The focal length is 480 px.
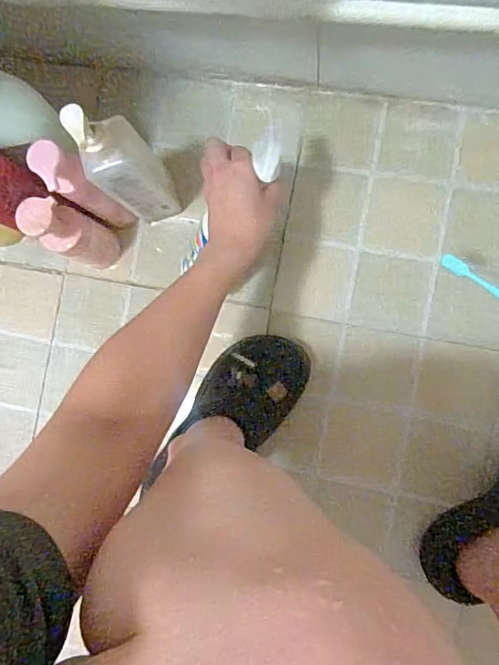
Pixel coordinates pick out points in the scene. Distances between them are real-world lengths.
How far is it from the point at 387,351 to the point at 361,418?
0.307ft

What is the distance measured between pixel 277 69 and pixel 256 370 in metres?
0.405

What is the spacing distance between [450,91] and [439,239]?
0.184 meters

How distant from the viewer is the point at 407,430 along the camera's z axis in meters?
0.612

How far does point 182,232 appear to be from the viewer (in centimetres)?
66.4

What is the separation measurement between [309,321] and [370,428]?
0.159m

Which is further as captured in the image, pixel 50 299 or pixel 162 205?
pixel 50 299

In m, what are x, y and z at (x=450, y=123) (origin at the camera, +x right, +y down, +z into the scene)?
(0.254, -0.265, 0.611)

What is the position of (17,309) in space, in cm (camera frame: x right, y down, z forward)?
(-33.8, -3.3, 70.4)

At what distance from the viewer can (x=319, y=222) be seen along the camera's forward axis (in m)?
0.647

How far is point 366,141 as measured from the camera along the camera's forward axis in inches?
25.05

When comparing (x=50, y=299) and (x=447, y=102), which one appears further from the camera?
(x=50, y=299)

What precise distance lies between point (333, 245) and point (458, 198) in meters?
0.165

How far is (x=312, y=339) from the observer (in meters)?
0.641

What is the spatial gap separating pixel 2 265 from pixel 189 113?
0.347m

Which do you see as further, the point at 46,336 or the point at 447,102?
the point at 46,336

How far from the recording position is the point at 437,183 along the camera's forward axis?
61.7cm

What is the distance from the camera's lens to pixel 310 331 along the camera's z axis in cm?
64.2

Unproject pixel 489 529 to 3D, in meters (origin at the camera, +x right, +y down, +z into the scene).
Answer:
(0.272, 0.224, 0.548)

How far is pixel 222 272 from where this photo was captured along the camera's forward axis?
45.3 centimetres

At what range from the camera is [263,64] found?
644mm
